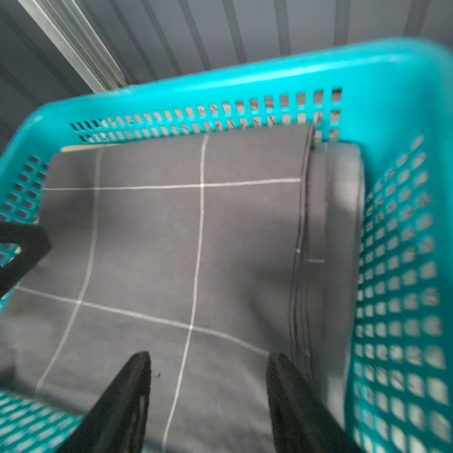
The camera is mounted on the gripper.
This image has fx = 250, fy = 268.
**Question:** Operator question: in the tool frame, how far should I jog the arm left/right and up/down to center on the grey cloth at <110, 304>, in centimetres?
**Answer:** The alignment correction needed for the grey cloth at <110, 304> in the end effector's frame is 7.4 cm to the left and 4.0 cm down.

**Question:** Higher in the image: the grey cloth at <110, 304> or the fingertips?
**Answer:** In the image, the grey cloth at <110, 304> appears higher than the fingertips.

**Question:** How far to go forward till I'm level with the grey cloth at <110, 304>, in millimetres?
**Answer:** About 74 mm, forward only.

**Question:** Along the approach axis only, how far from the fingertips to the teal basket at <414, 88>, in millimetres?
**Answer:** 85 mm ahead.

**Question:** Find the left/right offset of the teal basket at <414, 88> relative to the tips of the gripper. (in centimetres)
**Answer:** 10.3 cm to the right to line up with the teal basket at <414, 88>.

